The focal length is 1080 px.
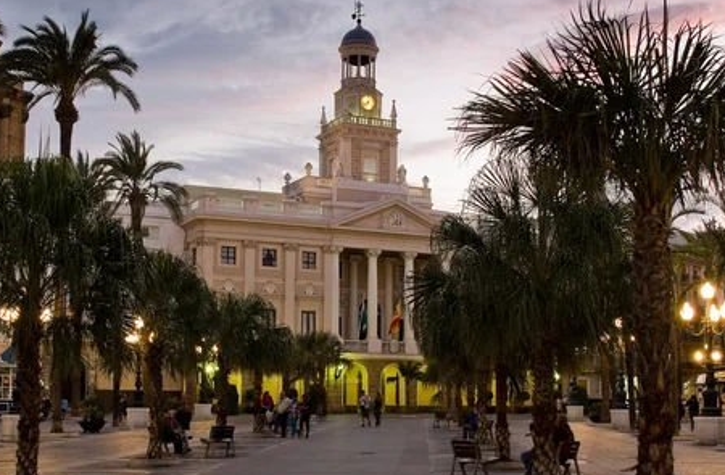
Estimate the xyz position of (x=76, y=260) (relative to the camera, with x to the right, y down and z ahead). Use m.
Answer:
(-4.61, 0.36, 17.31)

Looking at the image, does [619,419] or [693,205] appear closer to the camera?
[693,205]

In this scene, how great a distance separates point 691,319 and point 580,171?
2841 cm

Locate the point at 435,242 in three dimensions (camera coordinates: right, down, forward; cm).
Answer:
(140, 9, 2078)

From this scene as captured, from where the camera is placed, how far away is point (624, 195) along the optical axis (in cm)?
1090

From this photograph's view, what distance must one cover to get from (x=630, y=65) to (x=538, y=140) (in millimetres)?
1146

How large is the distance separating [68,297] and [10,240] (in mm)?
1736

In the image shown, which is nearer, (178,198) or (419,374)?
(178,198)

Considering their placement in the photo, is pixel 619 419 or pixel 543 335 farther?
pixel 619 419

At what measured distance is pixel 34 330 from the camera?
18.0 meters

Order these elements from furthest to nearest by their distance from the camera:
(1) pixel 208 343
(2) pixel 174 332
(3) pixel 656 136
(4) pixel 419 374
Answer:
(4) pixel 419 374 → (1) pixel 208 343 → (2) pixel 174 332 → (3) pixel 656 136

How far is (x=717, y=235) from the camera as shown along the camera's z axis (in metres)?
33.1

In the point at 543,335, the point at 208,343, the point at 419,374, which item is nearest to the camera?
the point at 543,335

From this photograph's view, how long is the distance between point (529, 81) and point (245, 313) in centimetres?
3199

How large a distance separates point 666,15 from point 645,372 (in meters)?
3.38

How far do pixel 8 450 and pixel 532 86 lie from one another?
25.7 metres

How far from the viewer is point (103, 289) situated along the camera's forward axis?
18.3m

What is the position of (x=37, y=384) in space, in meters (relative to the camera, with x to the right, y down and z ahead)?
(-5.55, 2.51, 18.31)

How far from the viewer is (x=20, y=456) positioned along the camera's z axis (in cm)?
1784

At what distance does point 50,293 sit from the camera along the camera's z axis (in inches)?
721

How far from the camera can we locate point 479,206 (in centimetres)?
1901

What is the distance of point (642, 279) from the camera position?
1019 cm

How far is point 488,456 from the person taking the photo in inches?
1135
